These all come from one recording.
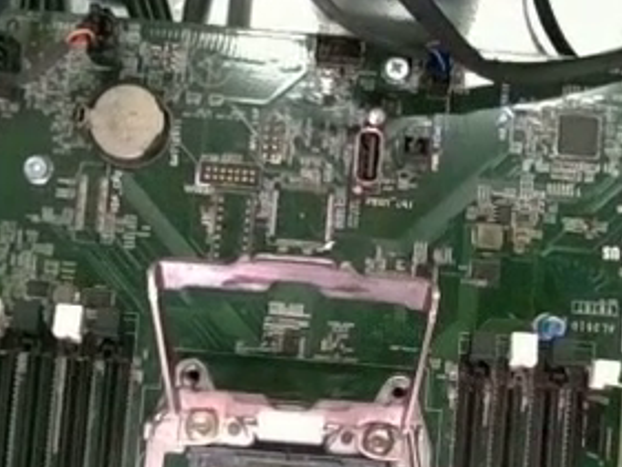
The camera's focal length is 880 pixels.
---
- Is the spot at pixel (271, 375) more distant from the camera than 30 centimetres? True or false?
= false
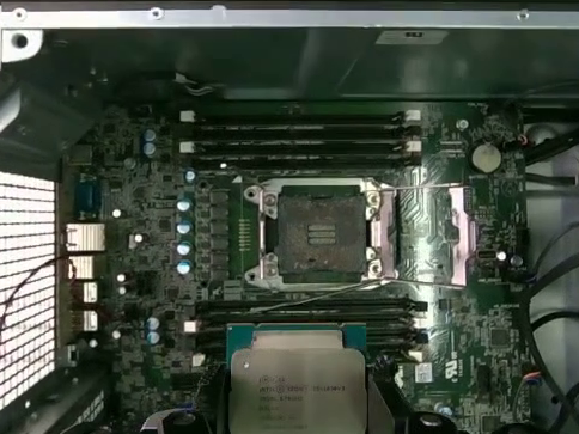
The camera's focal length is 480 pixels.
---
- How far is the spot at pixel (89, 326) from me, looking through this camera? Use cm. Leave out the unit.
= 29.8
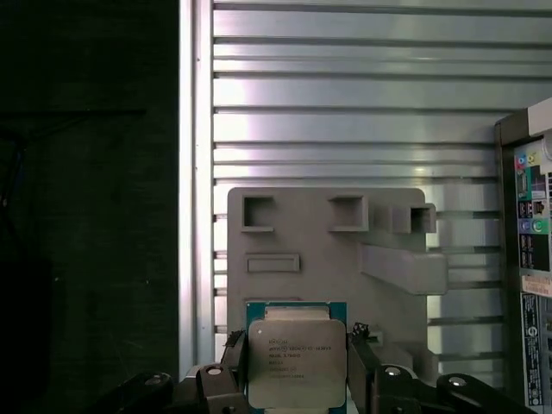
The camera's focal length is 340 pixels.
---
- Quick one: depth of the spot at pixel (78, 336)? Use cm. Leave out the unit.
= 115.0
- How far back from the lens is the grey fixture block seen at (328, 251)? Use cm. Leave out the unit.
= 36.9
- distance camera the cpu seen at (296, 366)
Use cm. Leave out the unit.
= 14.8
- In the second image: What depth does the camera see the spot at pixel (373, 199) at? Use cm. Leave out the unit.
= 32.1
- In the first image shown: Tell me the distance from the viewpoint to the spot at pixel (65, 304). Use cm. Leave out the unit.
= 23.9
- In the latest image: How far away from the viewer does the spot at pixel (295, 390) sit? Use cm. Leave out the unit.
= 14.8
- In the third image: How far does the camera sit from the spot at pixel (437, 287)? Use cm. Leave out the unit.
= 23.2
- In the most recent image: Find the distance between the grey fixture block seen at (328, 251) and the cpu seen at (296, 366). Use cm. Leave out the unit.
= 22.8
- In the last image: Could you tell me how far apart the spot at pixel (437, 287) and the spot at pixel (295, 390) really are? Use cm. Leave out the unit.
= 13.5
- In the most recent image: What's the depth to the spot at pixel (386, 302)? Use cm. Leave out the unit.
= 37.2
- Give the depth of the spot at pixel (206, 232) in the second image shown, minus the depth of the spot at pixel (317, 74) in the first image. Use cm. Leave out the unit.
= 7.3
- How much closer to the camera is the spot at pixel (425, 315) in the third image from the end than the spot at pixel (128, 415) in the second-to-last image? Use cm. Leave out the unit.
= 8.2
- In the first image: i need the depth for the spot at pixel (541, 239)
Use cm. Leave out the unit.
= 23.9
